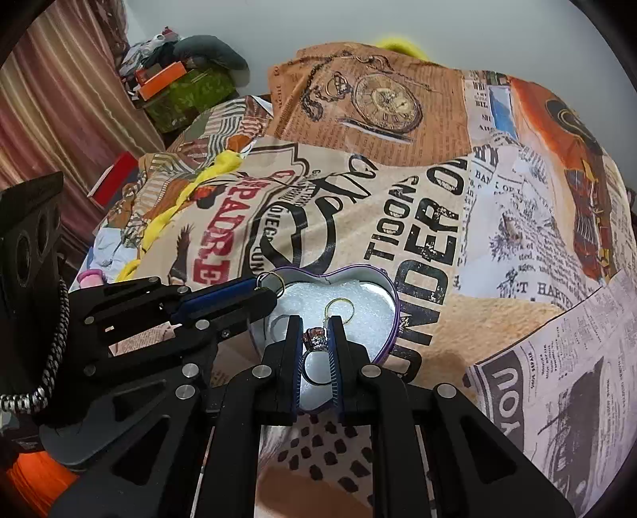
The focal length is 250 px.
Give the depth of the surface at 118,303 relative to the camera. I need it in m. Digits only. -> 0.113
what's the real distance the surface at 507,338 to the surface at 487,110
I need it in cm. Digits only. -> 48.1
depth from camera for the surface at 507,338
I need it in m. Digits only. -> 0.113
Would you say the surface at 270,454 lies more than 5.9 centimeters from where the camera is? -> Yes.
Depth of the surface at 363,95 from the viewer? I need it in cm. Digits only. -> 34.2
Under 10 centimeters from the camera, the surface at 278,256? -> No.
